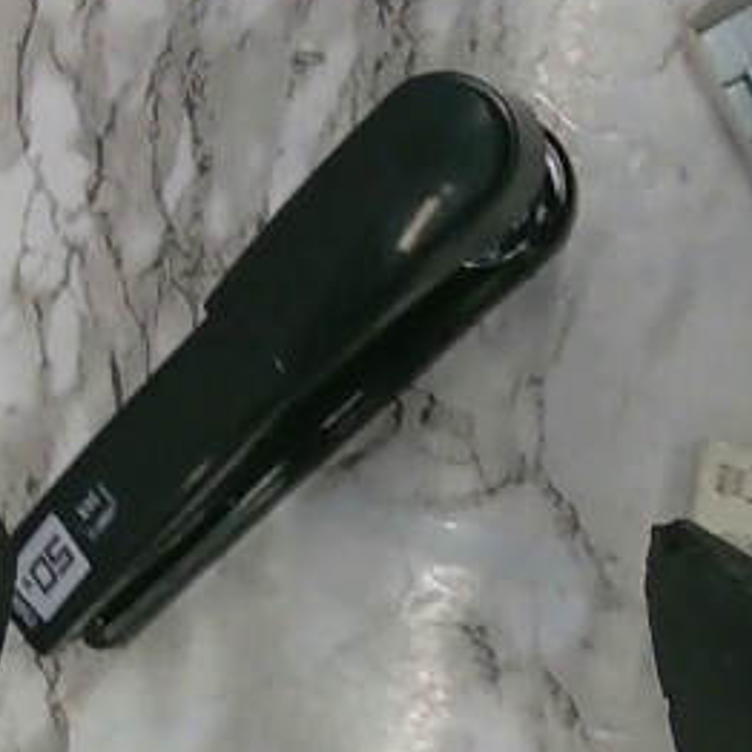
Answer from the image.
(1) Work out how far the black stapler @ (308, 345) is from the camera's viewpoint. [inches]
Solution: 7.8in
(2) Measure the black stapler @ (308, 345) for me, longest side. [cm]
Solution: 14.4cm
